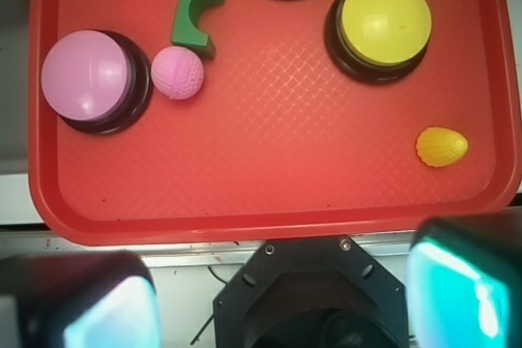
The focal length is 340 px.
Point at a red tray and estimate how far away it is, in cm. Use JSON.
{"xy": [283, 197], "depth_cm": 28.4}
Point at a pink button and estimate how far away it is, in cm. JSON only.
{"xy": [88, 76], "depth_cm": 25.1}
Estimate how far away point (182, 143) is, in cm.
28.4
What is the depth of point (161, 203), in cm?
28.1
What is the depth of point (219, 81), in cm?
28.9
